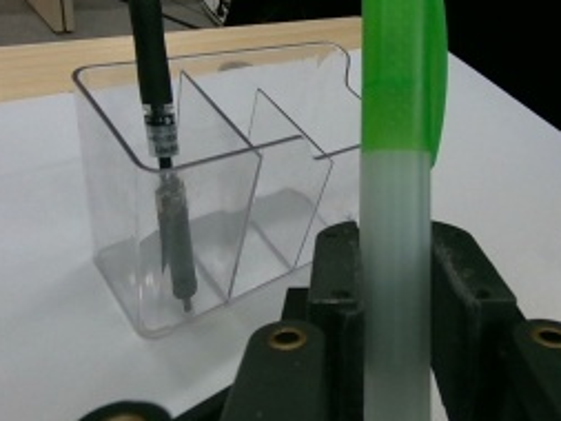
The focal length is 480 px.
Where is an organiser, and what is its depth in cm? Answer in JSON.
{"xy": [262, 173], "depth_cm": 18.3}
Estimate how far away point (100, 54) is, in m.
0.40
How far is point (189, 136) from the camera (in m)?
0.21
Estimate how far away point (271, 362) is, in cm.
6.5
